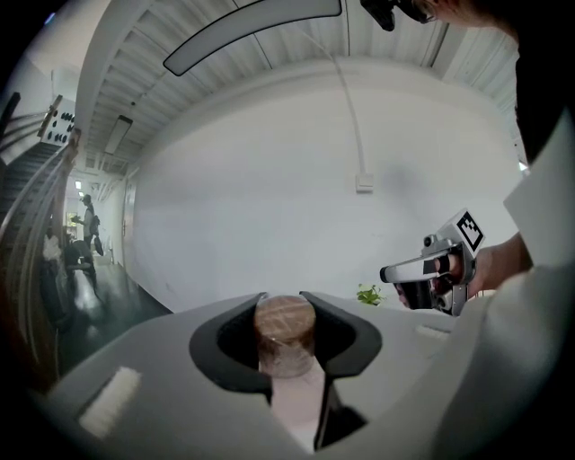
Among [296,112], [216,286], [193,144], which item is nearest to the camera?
[296,112]

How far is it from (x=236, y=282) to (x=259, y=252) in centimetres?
29.9

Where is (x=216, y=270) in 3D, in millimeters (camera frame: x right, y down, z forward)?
(-550, 334, 961)

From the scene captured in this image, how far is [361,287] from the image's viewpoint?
1.597 feet

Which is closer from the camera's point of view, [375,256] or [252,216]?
[375,256]

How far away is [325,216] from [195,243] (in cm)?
107.0

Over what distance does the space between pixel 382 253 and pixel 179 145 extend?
2196mm

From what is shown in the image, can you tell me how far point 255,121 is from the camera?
0.888 metres

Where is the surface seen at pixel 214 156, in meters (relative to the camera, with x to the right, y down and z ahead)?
(-0.620, -0.613, 1.002)

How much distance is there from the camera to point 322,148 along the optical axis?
0.737 meters

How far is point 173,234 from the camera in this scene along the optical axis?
1152 mm

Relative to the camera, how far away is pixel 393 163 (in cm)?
61.1

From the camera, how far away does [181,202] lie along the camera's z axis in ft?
3.672

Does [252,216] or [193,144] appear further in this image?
[193,144]

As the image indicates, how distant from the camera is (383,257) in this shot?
62.6 cm

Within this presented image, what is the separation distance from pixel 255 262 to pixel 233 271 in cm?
20.9

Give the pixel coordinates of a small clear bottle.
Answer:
(285,334)

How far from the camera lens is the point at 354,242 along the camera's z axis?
2.222 feet
